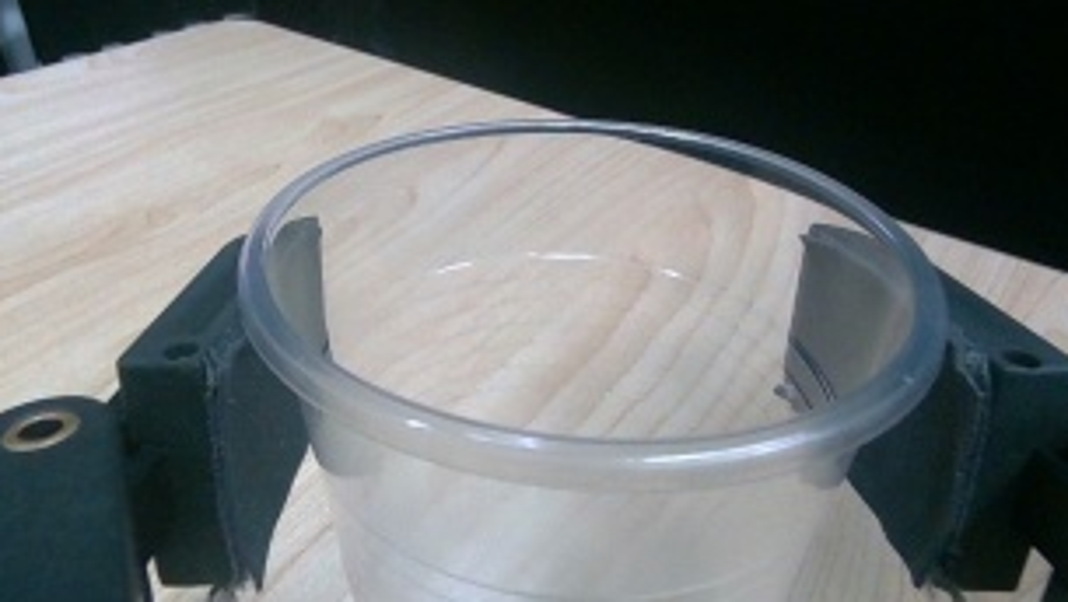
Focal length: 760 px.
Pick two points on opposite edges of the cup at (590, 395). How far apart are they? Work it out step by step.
Actual size ≈ 5.5 cm
Edges: (299, 395), (922, 395)
Size in pixels = 922 - 299 = 623 px
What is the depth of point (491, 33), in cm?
107.7
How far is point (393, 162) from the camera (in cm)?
11.1
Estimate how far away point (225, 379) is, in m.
0.073
